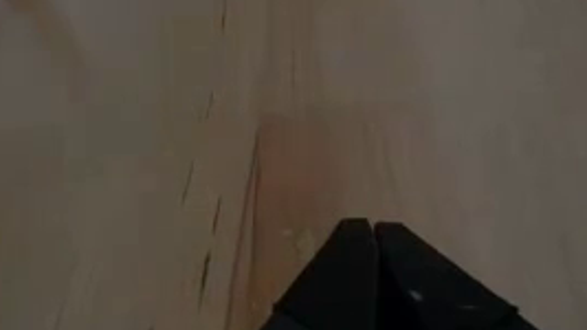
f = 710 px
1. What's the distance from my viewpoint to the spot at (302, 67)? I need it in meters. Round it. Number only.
0.19
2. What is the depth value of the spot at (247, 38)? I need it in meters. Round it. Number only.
0.21
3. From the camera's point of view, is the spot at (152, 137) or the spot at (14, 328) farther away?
spot at (152, 137)
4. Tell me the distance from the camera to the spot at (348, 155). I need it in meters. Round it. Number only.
0.17
